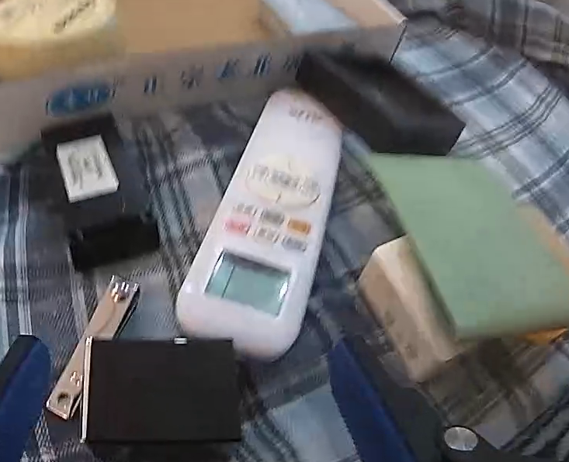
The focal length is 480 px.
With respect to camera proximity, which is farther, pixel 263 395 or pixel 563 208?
pixel 563 208

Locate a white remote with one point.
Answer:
[265, 228]

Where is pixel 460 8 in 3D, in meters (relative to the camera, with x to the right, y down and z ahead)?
(0.154, -0.179, 0.347)

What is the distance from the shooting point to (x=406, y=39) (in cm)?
33.3

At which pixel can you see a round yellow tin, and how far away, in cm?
(50, 26), 17.6 cm

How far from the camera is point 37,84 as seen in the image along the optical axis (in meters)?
0.170

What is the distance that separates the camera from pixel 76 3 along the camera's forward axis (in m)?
0.192

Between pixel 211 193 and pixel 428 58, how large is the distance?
8.52 inches

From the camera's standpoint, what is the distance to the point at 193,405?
0.114 meters

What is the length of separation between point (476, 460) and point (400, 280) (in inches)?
3.70

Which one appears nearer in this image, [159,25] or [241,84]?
[241,84]

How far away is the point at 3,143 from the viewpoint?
0.601 feet

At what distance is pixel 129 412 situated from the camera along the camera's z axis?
10.9 centimetres

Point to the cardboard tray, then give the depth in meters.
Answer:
(191, 81), 0.214 meters

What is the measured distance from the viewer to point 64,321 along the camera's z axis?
148 millimetres

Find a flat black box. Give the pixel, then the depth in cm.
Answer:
(161, 389), 11.4 cm

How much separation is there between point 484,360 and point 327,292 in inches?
2.70

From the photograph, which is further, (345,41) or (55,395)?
(345,41)

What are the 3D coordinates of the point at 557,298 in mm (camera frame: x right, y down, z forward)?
(102, 25, 155)

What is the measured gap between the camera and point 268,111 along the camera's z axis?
220 mm

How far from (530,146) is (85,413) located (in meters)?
0.285

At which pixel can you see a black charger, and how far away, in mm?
(98, 194), 165 mm

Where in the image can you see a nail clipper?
[98,326]
